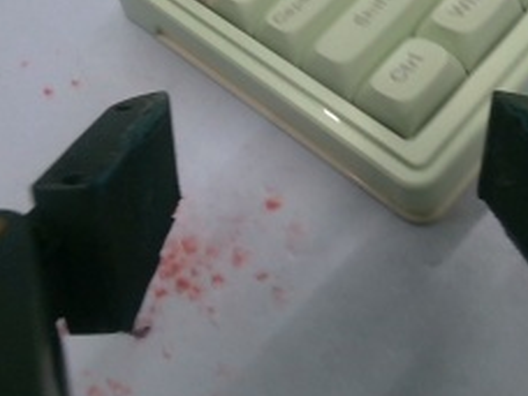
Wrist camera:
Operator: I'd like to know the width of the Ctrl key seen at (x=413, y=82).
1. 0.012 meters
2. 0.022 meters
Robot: 2
